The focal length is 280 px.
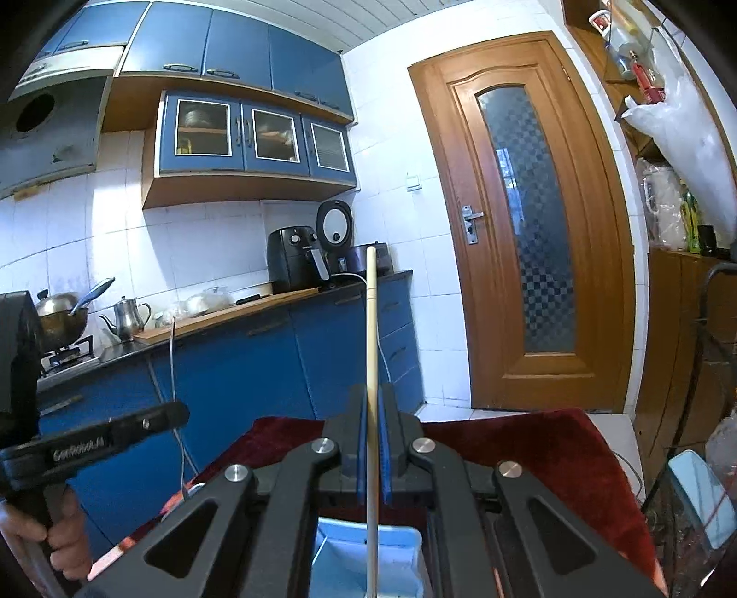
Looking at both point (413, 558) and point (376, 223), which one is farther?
point (376, 223)

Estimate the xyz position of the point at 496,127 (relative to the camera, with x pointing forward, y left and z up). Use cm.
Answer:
(97.2, -58.1, 87.7)

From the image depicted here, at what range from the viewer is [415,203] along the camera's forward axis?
1.341 m

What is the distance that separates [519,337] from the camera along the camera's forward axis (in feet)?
3.900

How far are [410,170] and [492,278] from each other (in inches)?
27.01

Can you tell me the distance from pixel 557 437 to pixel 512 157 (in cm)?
118.1

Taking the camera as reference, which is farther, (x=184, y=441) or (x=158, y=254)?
(x=158, y=254)

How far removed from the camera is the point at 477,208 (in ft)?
3.757

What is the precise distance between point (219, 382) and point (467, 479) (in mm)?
754

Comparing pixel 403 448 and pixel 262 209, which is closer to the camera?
pixel 403 448

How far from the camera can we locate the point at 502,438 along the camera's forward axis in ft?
1.081

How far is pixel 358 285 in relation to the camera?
113.9 centimetres

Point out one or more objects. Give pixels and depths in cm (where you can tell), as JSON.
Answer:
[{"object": "pale chopstick", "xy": [371, 330], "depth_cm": 13.0}, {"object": "wire rack", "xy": [701, 337]}]

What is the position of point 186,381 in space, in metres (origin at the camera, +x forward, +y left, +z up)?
(0.594, 0.463, -0.157)

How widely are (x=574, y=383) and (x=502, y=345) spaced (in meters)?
0.423

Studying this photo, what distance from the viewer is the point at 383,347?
4.260 feet

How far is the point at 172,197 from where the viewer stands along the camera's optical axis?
0.864 m

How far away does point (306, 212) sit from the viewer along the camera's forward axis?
5.110ft
